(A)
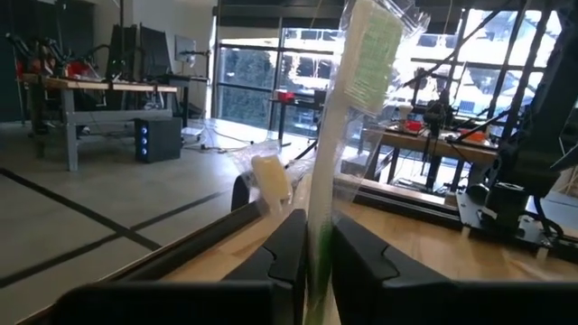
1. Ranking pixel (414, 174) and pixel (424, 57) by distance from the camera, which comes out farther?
Comparing pixel (414, 174) with pixel (424, 57), the object at greater depth is pixel (424, 57).
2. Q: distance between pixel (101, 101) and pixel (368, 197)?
Measured point to point, pixel (101, 101) and pixel (368, 197) are 346 centimeters apart.
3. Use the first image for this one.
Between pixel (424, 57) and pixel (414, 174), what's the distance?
Measured in 3D, the distance from pixel (424, 57) to pixel (414, 174) is 191 centimeters.
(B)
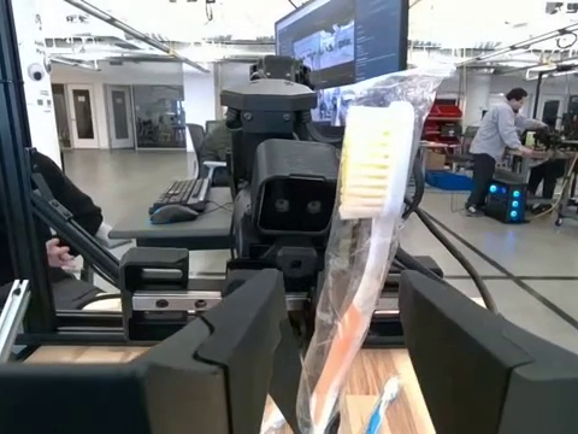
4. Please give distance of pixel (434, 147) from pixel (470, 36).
From pixel (434, 147) to pixel (470, 36) it is 151 centimeters.
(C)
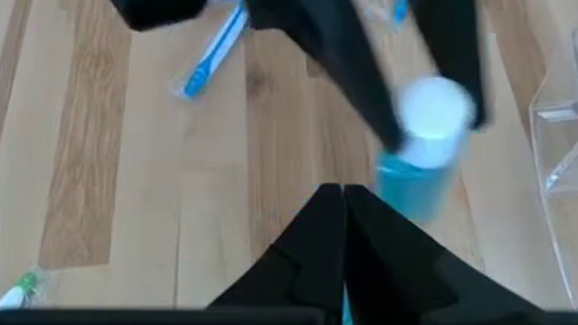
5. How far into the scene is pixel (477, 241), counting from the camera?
From where the picture was taken, pixel (477, 241) is about 29 centimeters away.
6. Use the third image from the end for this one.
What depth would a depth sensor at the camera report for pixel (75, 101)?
The z-distance from the camera to pixel (75, 101) is 284 centimeters.
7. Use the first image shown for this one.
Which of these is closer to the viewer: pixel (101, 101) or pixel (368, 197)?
Of pixel (101, 101) and pixel (368, 197), nearest the camera position is pixel (368, 197).
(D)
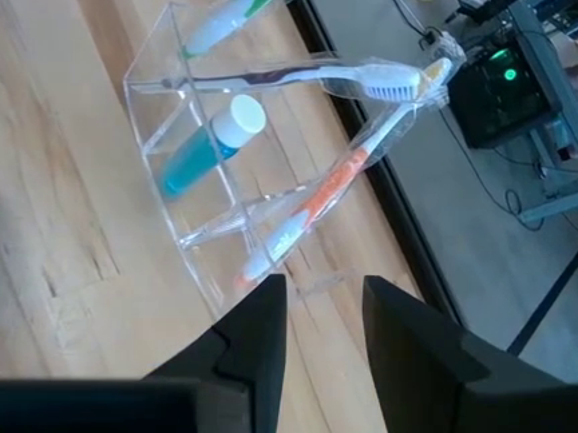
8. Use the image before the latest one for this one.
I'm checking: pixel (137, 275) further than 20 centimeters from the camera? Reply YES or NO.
YES
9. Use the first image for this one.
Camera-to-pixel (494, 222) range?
Measured from the camera, pixel (494, 222) is 50 centimeters away.
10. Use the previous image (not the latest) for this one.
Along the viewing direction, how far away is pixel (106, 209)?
The estimated depth of pixel (106, 209) from the camera is 33 centimeters.
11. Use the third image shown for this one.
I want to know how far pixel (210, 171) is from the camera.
As far as I can tell, pixel (210, 171) is 33 centimeters from the camera.
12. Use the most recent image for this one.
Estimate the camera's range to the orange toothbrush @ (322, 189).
The depth of the orange toothbrush @ (322, 189) is 26 centimeters.
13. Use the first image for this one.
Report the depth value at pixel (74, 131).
The range from the camera to pixel (74, 131) is 273 centimeters.
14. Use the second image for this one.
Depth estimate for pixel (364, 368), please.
The depth of pixel (364, 368) is 55 centimeters.
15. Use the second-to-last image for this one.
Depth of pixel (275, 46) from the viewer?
The estimated depth of pixel (275, 46) from the camera is 36 centimeters.
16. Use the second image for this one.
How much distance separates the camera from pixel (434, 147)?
The depth of pixel (434, 147) is 560 centimeters.
